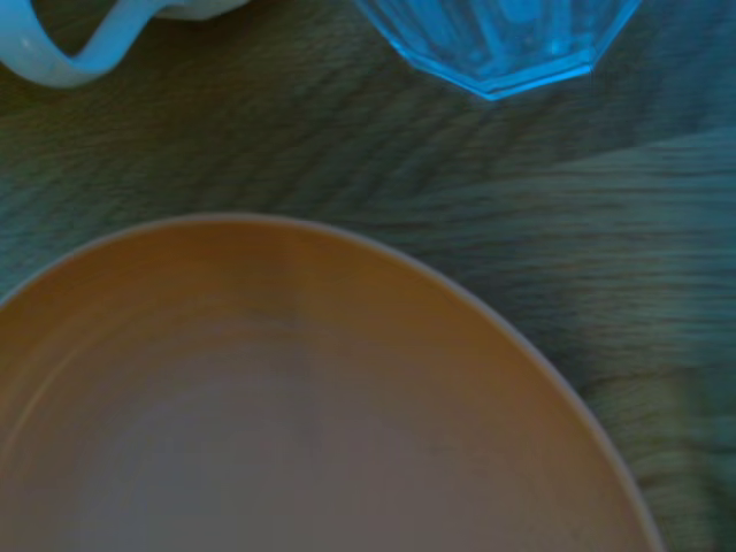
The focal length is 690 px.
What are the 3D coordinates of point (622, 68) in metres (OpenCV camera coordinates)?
(0.056, -0.048, 0.159)

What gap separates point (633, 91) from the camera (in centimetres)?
15.8

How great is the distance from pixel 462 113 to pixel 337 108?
0.033 meters

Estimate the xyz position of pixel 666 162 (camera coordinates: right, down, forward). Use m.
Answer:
(0.064, -0.026, 0.155)

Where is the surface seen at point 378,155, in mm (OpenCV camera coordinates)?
(0, -31, 174)

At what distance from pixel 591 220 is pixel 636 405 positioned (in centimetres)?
4.3

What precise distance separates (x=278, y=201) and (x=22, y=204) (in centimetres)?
8.1

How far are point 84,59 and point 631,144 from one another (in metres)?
0.117

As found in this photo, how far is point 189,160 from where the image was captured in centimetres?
18.9

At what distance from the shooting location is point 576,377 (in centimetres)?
15.7

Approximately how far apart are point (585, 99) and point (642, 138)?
1.6 cm

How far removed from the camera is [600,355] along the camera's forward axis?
156mm

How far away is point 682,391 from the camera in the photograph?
0.151 meters

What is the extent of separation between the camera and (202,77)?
0.190 meters

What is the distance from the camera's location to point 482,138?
0.548 feet

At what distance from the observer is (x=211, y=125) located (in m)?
0.188

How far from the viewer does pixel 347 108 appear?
0.178m
